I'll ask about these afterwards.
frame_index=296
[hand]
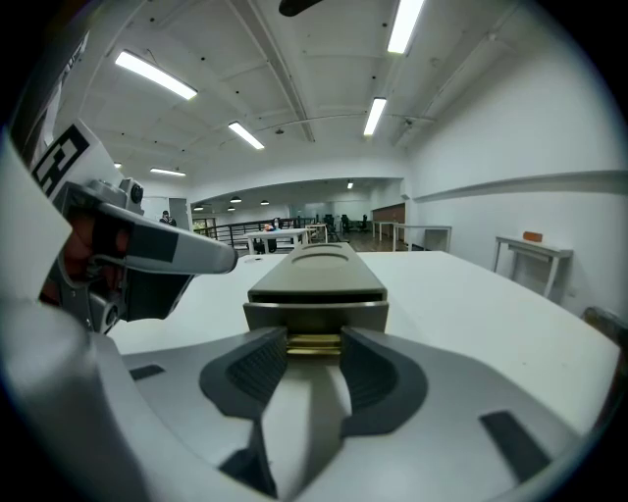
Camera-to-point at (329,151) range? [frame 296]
The depth is 3.80 meters.

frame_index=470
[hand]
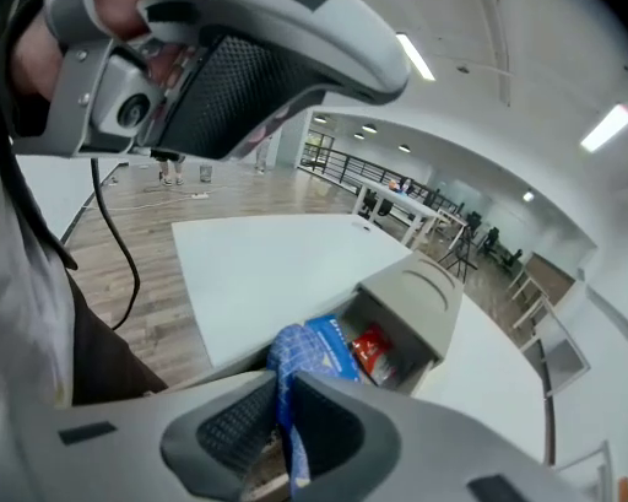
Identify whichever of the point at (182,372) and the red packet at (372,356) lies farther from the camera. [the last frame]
The point at (182,372), by depth.

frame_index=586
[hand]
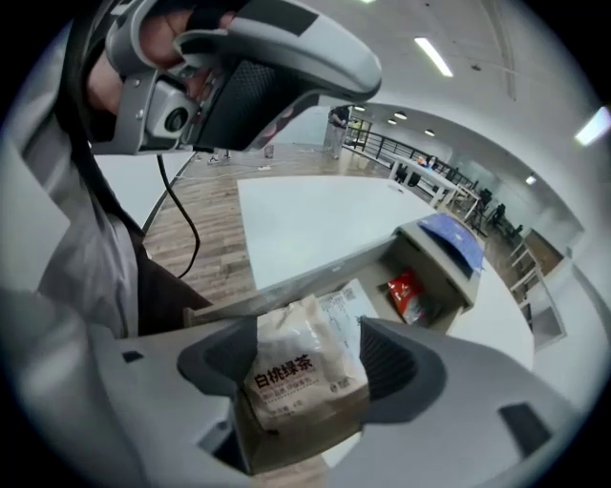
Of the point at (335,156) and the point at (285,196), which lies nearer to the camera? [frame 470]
The closer one is the point at (285,196).

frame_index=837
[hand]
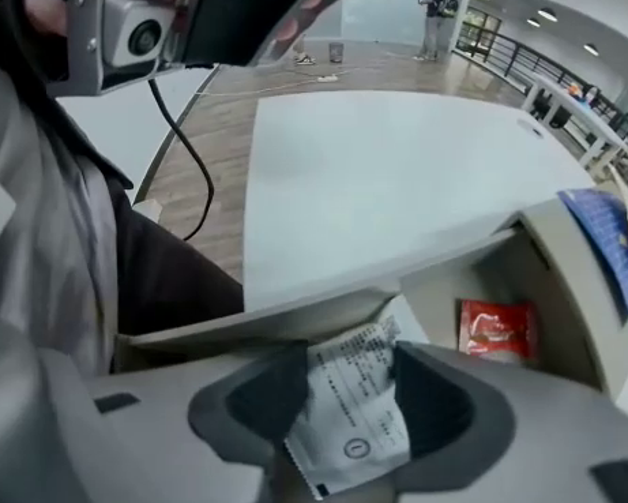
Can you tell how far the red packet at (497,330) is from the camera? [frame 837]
It's about 0.09 meters away.

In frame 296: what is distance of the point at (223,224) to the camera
The depth is 5.24 meters.

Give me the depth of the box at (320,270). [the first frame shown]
Roughly 0.14 meters.

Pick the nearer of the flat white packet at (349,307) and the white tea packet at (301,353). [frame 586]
That's the white tea packet.

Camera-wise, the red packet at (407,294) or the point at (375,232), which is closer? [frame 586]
The red packet at (407,294) is closest.

